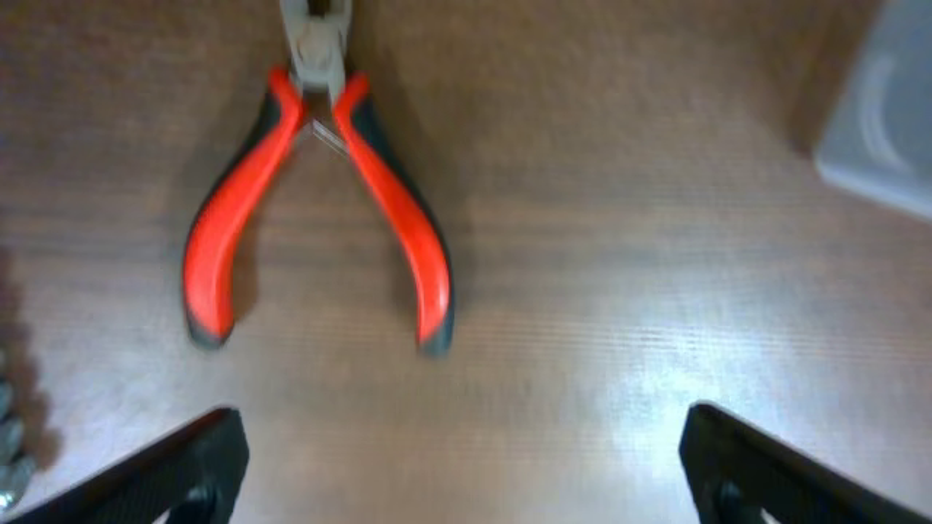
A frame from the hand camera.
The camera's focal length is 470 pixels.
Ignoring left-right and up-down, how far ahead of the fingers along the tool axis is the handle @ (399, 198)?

49 mm from the fingertips.

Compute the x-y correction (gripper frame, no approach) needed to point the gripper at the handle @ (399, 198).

It's 17 mm to the left and 33 mm up in the gripper's frame.

